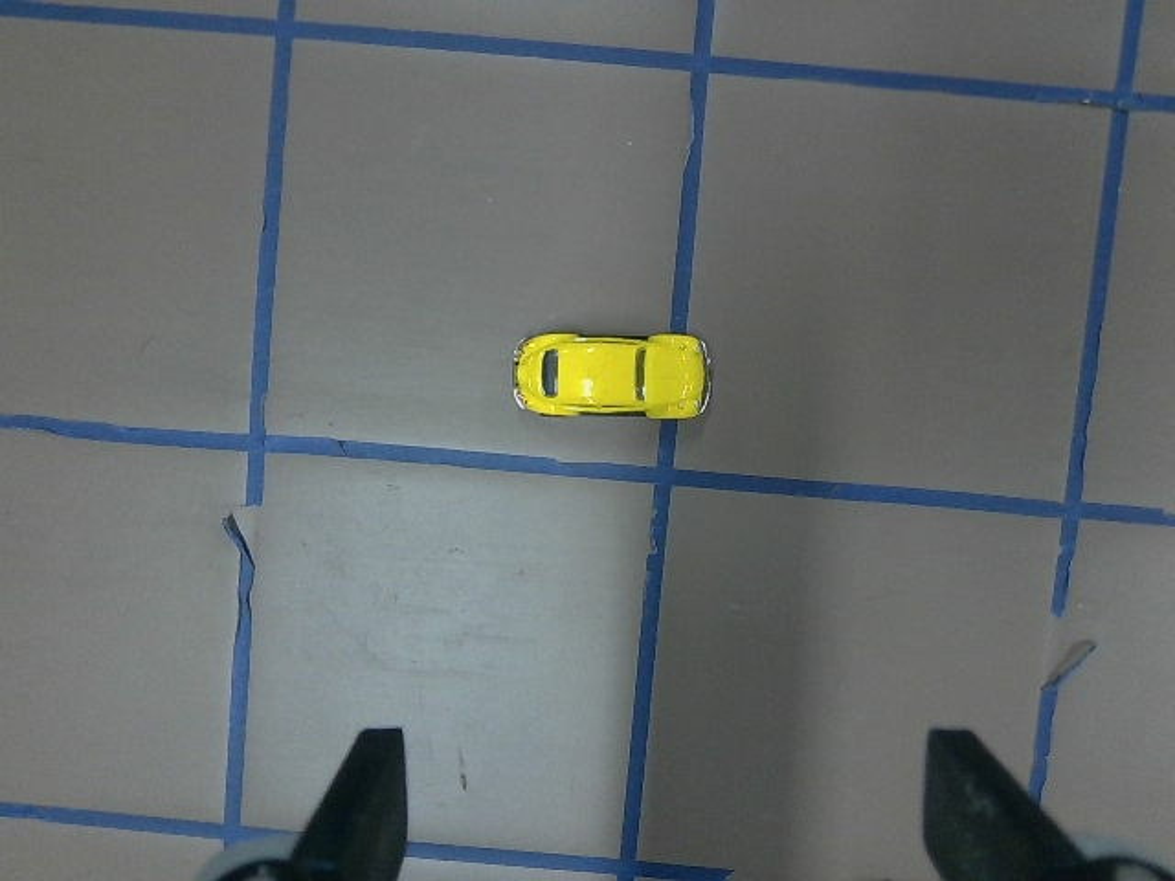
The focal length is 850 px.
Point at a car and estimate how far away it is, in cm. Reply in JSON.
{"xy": [570, 375], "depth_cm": 46.9}
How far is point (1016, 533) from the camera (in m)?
0.50
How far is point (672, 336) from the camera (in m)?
0.48
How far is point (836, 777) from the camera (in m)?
0.51
